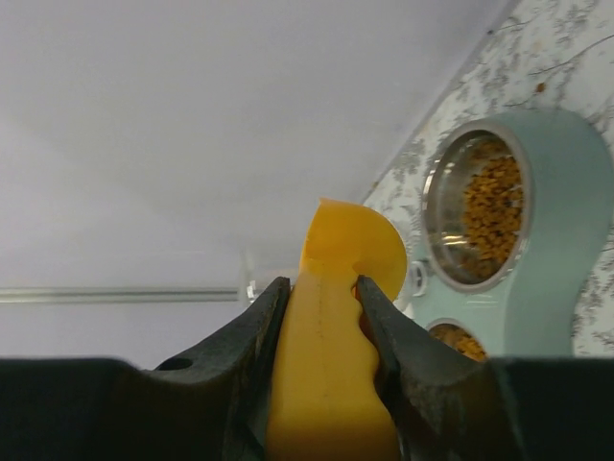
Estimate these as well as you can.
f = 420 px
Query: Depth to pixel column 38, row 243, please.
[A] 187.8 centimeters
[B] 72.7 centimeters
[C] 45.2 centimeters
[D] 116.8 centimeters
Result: B
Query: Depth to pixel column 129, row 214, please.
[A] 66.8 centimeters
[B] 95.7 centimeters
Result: A
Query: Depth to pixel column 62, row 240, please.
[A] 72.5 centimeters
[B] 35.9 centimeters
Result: A
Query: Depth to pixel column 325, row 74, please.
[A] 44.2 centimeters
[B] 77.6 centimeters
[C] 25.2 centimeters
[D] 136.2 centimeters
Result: A
